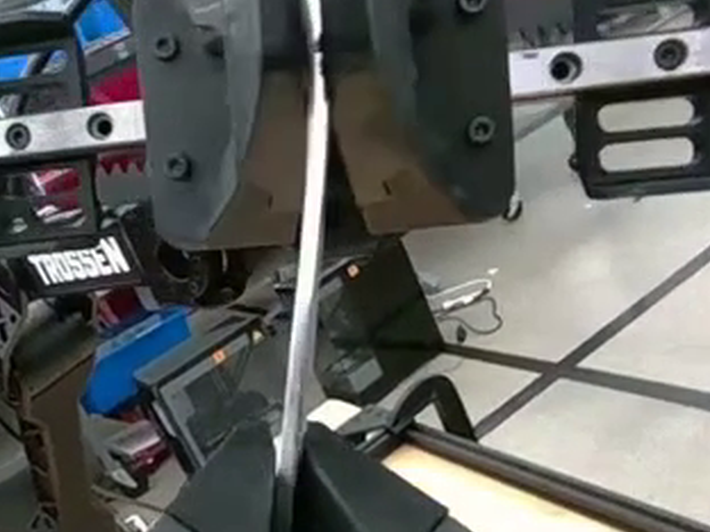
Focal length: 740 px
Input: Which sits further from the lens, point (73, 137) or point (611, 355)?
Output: point (611, 355)
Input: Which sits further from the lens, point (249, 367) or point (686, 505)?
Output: point (249, 367)
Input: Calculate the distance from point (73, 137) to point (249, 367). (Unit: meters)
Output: about 2.48 meters
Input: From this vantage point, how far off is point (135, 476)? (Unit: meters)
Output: about 2.68 meters
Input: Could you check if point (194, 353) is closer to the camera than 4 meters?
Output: yes
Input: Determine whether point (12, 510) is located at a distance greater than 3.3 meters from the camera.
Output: no
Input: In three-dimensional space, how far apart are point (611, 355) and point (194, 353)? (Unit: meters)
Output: about 1.34 meters
